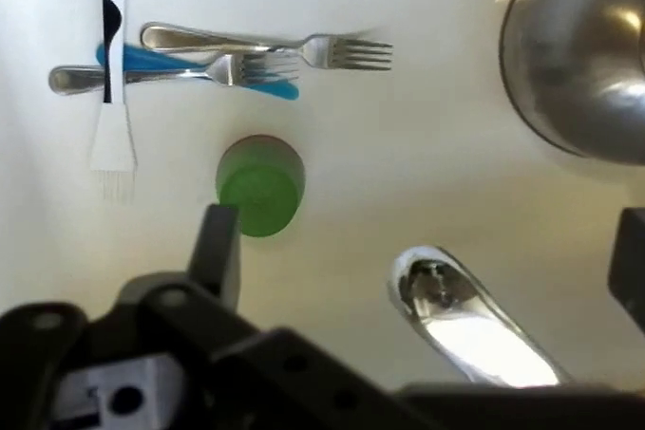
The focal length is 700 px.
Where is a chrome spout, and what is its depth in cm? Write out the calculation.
Position in the image: (472, 319)
Endpoints: (443, 355), (497, 304)
Apparent size = √((497 - 443)² + (355 - 304)²) = 74 px
True size ≈ 2.6 cm
Depth = focal length · true size / apparent size = 700 · 2.6 / 74 = 24.6 cm
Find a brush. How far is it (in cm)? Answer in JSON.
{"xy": [113, 3], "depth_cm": 57.6}
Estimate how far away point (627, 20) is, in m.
0.498
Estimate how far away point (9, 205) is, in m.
0.573
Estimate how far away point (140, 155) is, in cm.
60.8
